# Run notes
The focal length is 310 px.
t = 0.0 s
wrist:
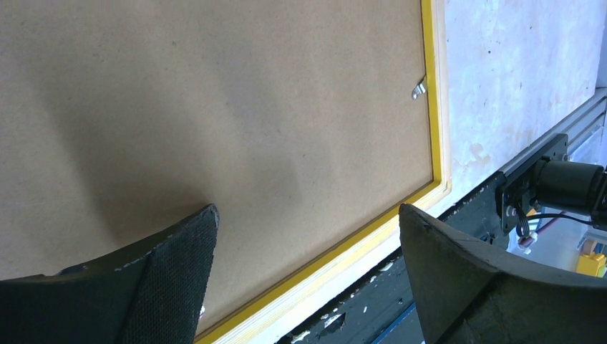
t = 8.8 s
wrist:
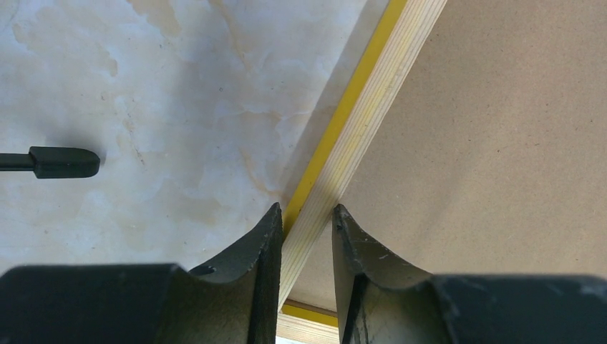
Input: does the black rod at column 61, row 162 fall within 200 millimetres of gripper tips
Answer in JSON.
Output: {"result": true}
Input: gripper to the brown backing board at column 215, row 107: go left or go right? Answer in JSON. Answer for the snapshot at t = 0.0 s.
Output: {"result": "left"}
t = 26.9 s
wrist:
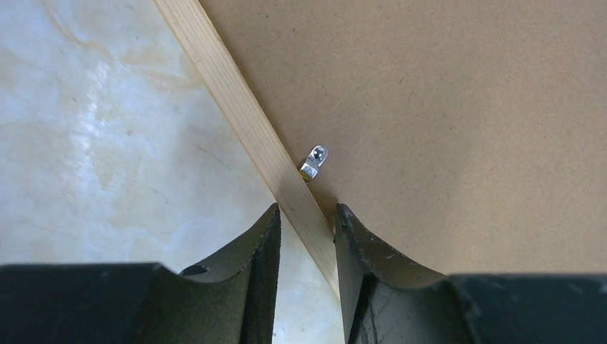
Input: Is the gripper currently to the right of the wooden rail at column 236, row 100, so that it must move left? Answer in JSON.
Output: {"result": true}
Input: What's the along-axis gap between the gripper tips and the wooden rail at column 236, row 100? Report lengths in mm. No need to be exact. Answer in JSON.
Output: {"result_mm": 32}
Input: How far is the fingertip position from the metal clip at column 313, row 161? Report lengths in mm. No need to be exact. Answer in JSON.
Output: {"result_mm": 26}
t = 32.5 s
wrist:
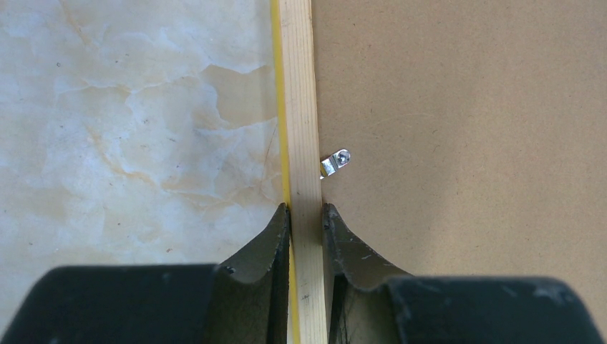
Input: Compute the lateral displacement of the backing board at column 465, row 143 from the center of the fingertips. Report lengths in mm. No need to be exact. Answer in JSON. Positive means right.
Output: {"right_mm": 89}
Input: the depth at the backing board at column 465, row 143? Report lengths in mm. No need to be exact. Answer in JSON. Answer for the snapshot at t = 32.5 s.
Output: {"result_mm": 175}
